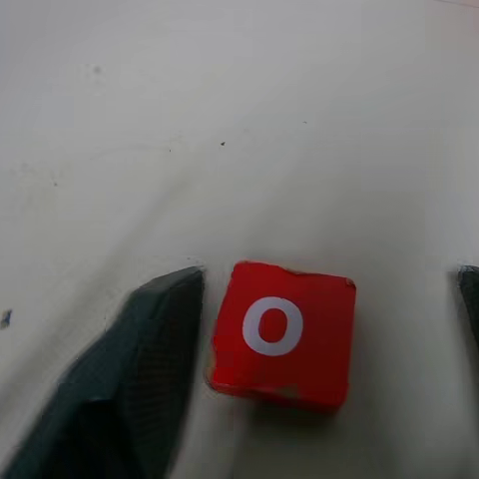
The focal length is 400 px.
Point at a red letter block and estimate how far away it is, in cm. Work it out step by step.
Pixel: (282, 334)
Edges: (216, 324), (350, 347)
Size in the image = sqrt((350 - 216)**2 + (347 - 324)**2) = 136 px
Physical size ~ 3.0 cm
Depth = focal length * physical size / size in the image = 400 * 3.0 / 136 = 8.8 cm
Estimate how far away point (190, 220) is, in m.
0.116
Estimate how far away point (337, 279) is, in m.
0.095
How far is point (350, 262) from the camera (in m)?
0.109
